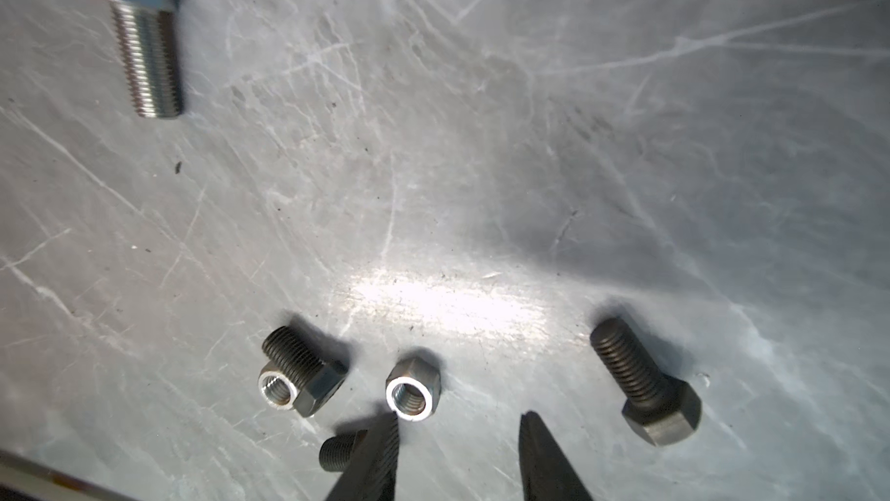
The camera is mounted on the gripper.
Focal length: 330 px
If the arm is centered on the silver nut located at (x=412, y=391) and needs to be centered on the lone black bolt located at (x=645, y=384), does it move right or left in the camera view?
right
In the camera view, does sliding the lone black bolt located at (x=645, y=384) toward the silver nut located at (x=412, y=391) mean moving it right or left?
left
